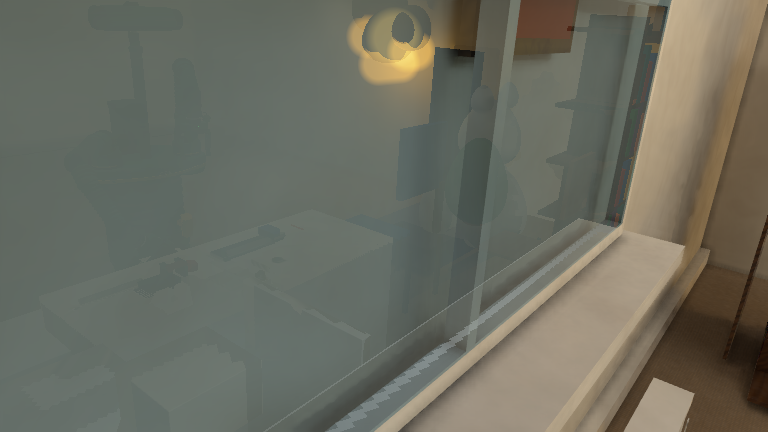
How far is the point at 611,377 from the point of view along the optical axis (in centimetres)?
295.7

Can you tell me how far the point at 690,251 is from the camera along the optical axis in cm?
433.1

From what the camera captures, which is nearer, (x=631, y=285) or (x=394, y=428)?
(x=394, y=428)

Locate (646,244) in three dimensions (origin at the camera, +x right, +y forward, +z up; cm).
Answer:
(84.2, 177.5, -9.1)

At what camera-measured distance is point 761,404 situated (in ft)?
9.76

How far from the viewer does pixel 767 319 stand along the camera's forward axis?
3929 mm

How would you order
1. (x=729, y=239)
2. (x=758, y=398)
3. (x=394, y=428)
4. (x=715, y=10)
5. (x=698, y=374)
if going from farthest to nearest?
(x=729, y=239) > (x=698, y=374) > (x=758, y=398) > (x=715, y=10) > (x=394, y=428)

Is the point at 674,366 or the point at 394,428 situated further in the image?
the point at 674,366

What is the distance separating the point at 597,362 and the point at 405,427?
46.0 centimetres

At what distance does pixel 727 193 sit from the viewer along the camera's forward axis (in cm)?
458.7

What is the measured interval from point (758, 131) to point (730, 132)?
201mm

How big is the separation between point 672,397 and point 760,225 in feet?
11.22

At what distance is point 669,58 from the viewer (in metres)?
2.14

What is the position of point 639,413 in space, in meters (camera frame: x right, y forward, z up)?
(0.813, 1.761, -0.629)

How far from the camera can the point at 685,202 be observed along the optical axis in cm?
345.0

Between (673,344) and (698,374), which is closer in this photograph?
(698,374)

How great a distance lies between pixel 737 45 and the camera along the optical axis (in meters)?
3.47

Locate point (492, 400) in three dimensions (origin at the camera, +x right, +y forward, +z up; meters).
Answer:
(0.197, 1.006, -0.336)

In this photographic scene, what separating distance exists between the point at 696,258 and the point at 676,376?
5.621ft

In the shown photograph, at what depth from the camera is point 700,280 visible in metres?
4.48

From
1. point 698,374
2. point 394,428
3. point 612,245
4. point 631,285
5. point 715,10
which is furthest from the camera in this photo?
point 698,374

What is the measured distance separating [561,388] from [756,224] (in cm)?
439.7

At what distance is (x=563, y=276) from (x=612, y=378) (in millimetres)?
1848
